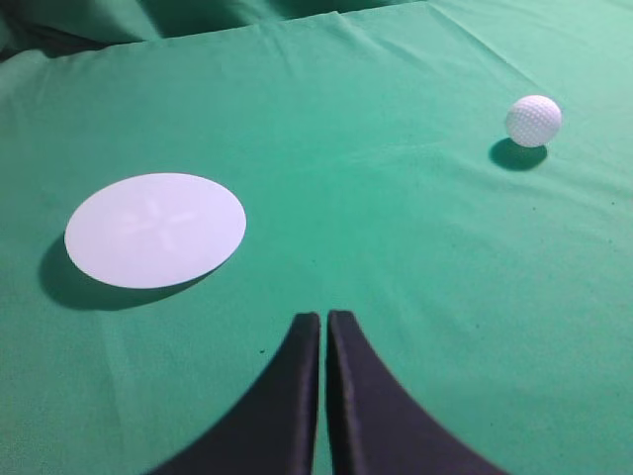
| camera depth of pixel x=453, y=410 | 0.23 meters |
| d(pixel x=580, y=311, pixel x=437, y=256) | 0.08 meters |
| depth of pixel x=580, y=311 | 0.27 meters |
